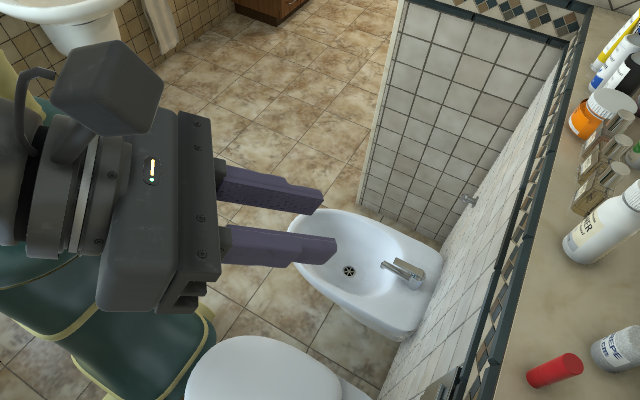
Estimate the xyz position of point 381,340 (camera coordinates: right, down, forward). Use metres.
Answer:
(0.261, 0.596, 1.613)

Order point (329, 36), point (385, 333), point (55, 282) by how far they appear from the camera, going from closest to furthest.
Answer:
point (55, 282) < point (385, 333) < point (329, 36)

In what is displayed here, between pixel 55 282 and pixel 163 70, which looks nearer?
pixel 55 282

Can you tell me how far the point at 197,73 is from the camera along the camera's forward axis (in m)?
2.612

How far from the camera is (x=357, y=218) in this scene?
1.495 m

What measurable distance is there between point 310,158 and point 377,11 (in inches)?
70.14

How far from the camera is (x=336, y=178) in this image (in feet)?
6.974

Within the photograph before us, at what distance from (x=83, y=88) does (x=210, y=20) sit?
10.438ft

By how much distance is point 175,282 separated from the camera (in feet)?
0.573

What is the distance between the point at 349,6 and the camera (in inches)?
127.86

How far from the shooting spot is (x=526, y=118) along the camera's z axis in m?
1.138

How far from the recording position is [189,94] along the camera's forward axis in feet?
8.131

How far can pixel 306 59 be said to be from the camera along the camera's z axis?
276.9cm

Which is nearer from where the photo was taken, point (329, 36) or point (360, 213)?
point (360, 213)

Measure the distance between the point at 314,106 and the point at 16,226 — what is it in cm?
239.3

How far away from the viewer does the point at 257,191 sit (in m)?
0.248

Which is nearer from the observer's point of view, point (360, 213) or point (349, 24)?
point (360, 213)

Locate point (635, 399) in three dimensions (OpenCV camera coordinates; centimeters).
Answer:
(34.3, 21.7, 41.3)

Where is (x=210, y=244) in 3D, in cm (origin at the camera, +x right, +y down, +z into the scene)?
(-5.3, 2.2, 18.4)

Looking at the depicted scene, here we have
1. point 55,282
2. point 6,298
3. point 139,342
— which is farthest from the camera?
point 139,342

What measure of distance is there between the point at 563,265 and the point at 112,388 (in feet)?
4.220

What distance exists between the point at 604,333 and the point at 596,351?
3.7cm

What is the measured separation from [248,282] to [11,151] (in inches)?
64.83
